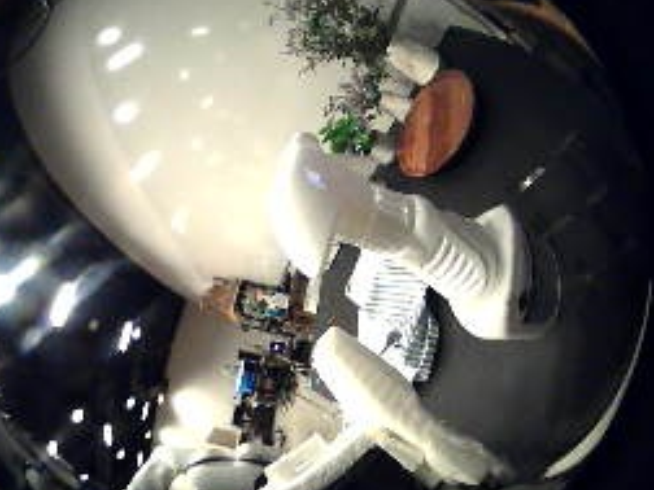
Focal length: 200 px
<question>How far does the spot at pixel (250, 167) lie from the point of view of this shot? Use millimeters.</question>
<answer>931mm</answer>
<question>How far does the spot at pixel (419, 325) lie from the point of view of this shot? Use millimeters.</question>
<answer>279mm</answer>
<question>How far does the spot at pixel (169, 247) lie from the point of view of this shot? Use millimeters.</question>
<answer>2300mm</answer>
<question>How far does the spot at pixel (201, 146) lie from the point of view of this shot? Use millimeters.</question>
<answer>810mm</answer>
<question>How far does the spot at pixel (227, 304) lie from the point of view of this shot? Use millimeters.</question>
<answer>2267mm</answer>
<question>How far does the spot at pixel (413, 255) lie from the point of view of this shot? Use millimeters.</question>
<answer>96mm</answer>
